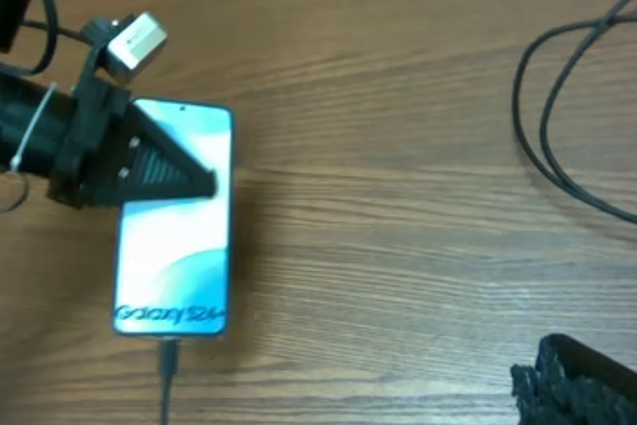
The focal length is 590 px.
- Align with the phone located at 171,296: left or right?
= left
- tcp to the phone located at 171,296 along the approach axis, how far
(in inches)
= 9
